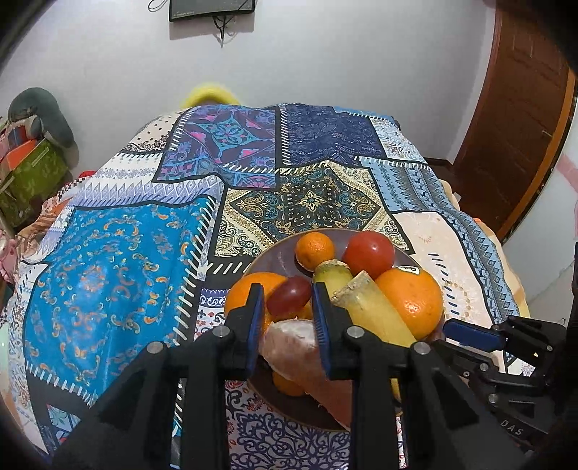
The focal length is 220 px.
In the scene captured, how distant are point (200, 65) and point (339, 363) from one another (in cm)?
121.3

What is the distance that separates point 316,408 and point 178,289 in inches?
5.78

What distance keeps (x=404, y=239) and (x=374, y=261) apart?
10.8 centimetres

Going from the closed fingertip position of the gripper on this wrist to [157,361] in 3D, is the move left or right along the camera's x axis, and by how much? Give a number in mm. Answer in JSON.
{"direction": "left", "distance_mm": 45}

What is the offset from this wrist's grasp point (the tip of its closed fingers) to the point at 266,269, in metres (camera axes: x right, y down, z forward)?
(-0.021, -0.002, 0.066)

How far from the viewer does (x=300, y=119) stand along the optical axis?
43.3cm

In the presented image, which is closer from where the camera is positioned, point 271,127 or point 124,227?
point 124,227

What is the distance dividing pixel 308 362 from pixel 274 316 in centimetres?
3.4

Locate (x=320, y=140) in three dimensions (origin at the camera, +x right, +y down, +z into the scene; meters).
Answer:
(0.056, -0.169, 0.378)

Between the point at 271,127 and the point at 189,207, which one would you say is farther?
the point at 271,127

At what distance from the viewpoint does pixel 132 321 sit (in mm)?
151

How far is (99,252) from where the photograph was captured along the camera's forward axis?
0.172 m

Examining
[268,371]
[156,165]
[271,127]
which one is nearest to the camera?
[268,371]

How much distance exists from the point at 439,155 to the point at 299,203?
2045 millimetres

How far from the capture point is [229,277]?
20.0cm

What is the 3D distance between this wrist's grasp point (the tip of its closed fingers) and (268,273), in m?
0.031

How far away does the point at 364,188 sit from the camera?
0.317 meters

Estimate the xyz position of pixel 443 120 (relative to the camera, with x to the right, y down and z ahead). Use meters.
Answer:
(1.275, -0.934, 1.343)

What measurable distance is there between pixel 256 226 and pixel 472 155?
2090 mm

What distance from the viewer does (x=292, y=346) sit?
0.102 meters

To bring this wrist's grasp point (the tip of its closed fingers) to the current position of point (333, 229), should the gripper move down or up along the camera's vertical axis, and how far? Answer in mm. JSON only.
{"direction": "up", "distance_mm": 38}

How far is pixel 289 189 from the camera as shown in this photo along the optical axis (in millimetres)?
311

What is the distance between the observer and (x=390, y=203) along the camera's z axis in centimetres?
31.6

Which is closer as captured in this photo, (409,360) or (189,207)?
(409,360)

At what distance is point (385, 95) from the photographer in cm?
113.4

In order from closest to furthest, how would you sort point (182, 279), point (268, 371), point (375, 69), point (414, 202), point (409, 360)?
point (409, 360) → point (268, 371) → point (182, 279) → point (414, 202) → point (375, 69)

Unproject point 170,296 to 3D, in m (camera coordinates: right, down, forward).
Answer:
(-0.104, 0.055, 0.167)
